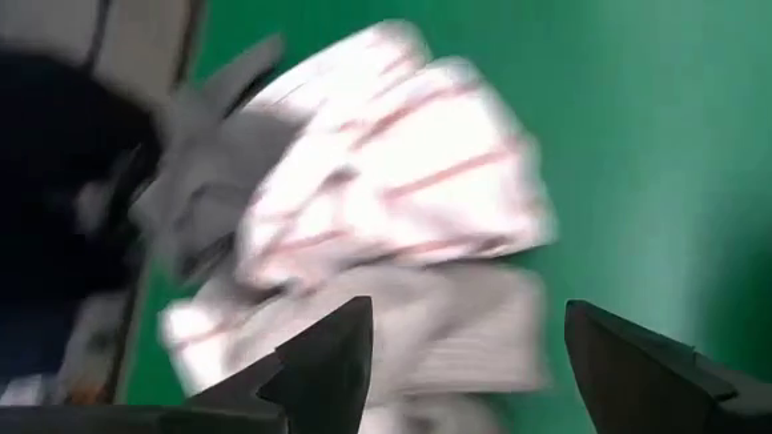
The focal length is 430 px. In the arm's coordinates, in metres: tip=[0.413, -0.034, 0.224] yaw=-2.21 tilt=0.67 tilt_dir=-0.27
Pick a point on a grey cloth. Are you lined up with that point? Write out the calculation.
Grey cloth: pixel (226, 148)
Spot straight below the gripper: (521, 339)
Gap right in the image ~ -0.191 m
Gap up in the image ~ 0.130 m
Image right, in the arm's axes = (cos(yaw), sin(yaw)) = (cos(-2.21), sin(-2.21)) = (-0.597, -0.803)
Image up, in the arm's axes = (-sin(yaw), cos(yaw)) = (0.803, -0.597)
Move = gap right * image right + gap up * image up = -0.191 * (-0.597, -0.803) + 0.130 * (0.803, -0.597) = (0.218, 0.076) m
New position = tip + move = (0.413, -0.034) + (0.218, 0.076) = (0.631, 0.042) m
Distance to move = sqrt(0.218**2 + 0.076**2) = 0.231 m
Lined up (within 0.02 m)? 0.231 >= 0.02, so no
